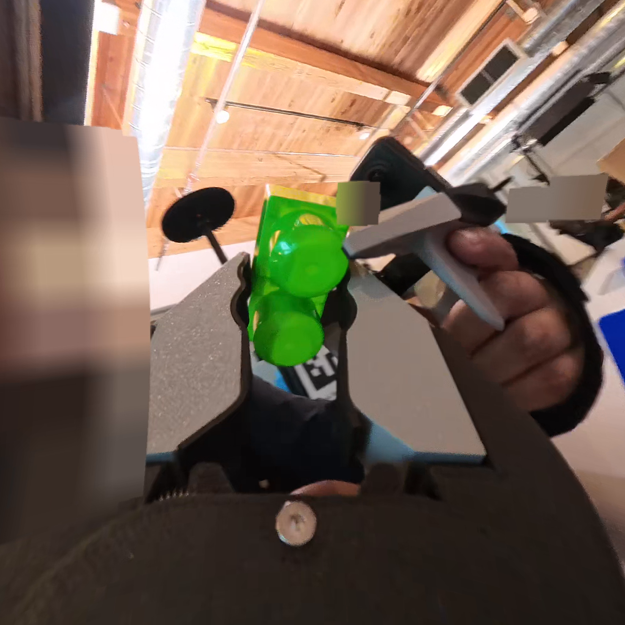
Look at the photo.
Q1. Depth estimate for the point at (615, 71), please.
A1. Roughly 464 cm.

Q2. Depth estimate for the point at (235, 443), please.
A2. Roughly 8 cm.

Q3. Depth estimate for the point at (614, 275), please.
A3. Roughly 85 cm.

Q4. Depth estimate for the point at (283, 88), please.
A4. Roughly 309 cm.

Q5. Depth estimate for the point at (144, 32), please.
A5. Roughly 151 cm.

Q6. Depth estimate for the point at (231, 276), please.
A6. Roughly 11 cm.

